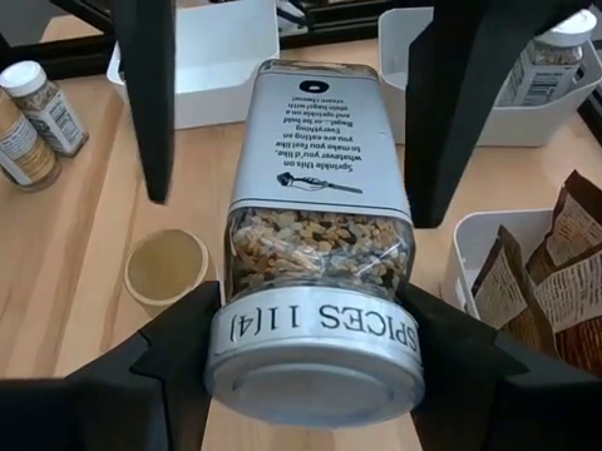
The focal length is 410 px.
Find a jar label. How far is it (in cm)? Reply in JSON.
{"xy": [319, 160], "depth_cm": 9.8}
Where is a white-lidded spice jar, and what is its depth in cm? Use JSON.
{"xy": [36, 94], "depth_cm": 43.5}
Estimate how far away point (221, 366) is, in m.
0.07
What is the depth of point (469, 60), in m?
0.11
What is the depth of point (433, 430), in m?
0.08
